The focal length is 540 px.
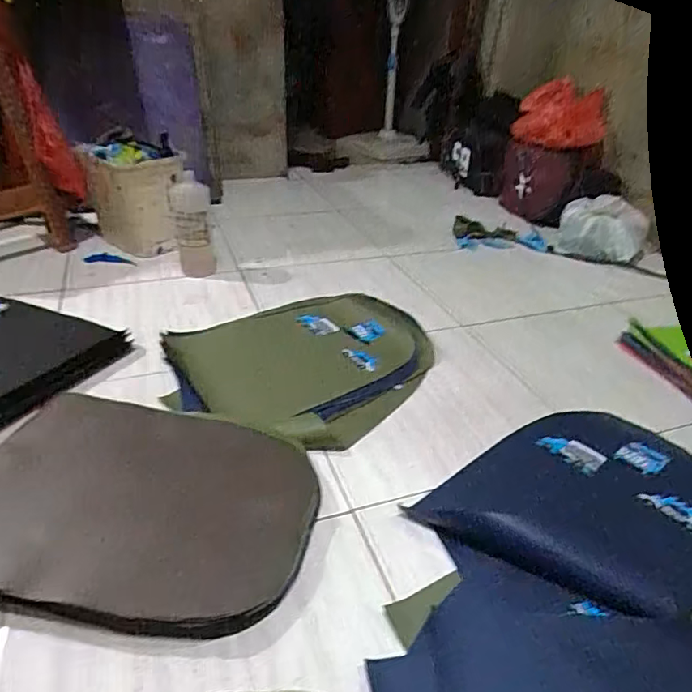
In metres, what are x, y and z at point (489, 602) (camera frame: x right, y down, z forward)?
(0.155, 0.277, 0.584)

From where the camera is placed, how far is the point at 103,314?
1.06 m

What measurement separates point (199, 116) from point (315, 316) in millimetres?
868

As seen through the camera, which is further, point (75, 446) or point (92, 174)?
point (92, 174)

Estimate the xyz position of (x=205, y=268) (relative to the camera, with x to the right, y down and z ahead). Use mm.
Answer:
(-339, -186, 1303)

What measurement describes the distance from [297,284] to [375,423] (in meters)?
0.54

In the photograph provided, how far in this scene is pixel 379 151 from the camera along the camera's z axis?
246.0cm

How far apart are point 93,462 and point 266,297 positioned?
64.6 cm

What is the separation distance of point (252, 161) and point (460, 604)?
169.6cm

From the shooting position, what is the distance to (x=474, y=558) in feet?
2.06

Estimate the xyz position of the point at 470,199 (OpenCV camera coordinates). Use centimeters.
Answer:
(44.4, -52.2, 193.1)

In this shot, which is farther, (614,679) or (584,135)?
(584,135)

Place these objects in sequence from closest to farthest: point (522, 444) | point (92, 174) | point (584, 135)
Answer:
point (522, 444), point (92, 174), point (584, 135)

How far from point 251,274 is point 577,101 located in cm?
110.4

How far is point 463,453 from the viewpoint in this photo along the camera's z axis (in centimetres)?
77.8

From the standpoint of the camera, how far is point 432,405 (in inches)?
34.24

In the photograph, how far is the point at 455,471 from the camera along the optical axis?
75.2 centimetres

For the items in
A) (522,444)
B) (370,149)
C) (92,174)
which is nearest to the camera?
(522,444)

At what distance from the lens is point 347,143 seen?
7.952 feet

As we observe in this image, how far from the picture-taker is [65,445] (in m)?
0.72

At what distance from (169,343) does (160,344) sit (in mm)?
17

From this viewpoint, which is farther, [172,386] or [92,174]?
[92,174]

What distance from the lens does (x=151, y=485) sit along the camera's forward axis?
667 millimetres
